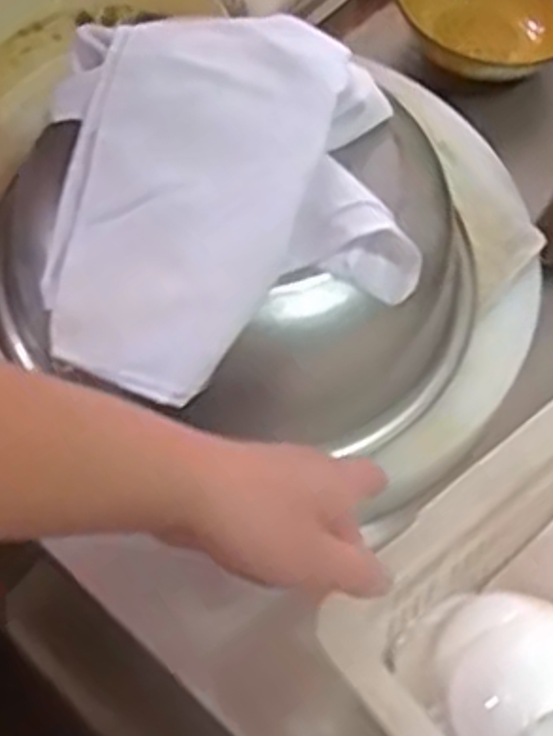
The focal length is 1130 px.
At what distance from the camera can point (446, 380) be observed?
83.8 centimetres

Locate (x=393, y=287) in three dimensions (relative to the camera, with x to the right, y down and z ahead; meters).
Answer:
(0.078, -0.054, 0.751)

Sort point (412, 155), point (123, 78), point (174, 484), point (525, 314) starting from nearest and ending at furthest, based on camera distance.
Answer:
point (174, 484) < point (123, 78) < point (412, 155) < point (525, 314)

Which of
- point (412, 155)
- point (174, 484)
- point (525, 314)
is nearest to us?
point (174, 484)

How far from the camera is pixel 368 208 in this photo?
725mm

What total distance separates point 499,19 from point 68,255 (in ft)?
1.921

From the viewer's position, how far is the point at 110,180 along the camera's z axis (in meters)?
0.726

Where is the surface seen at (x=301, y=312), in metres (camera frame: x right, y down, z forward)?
(0.016, -0.037, 0.743)

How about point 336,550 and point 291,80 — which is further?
point 291,80

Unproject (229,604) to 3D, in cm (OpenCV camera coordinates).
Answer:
(-3.3, 16.2, 80.2)

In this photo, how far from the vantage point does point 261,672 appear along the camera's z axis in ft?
3.879

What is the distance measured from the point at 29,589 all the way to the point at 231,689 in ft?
0.763

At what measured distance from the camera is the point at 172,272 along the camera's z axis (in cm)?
71.9

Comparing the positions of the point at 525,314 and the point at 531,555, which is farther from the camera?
the point at 525,314

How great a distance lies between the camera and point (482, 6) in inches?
43.68

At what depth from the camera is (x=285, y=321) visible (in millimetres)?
737

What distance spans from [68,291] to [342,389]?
0.688 feet

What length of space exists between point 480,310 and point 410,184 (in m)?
0.135

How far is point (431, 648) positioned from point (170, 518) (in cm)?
24.0

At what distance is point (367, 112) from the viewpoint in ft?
2.573

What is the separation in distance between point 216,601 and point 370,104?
0.362 metres

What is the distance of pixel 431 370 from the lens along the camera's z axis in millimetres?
833

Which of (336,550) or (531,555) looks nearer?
(336,550)
